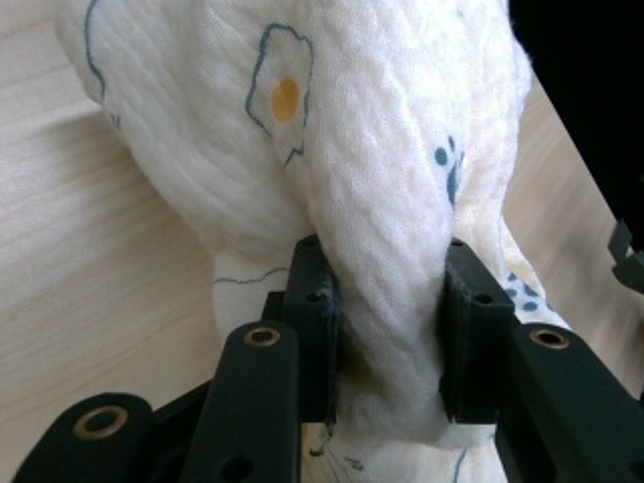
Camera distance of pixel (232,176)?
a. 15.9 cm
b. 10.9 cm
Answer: b.
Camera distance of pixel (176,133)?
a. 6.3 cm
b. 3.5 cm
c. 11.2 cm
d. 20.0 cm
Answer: c.
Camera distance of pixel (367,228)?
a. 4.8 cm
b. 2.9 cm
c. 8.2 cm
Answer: c.
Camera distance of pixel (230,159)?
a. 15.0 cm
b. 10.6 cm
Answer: b.
